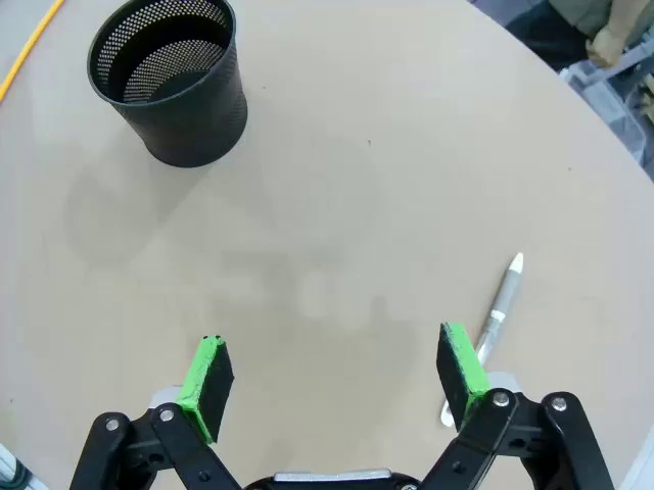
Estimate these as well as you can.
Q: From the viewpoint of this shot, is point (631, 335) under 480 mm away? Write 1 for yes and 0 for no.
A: 1
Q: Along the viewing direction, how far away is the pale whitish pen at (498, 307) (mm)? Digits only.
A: 266
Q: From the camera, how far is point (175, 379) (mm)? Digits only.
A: 230
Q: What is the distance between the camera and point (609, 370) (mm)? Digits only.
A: 281
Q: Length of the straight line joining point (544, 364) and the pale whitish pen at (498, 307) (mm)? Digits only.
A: 75
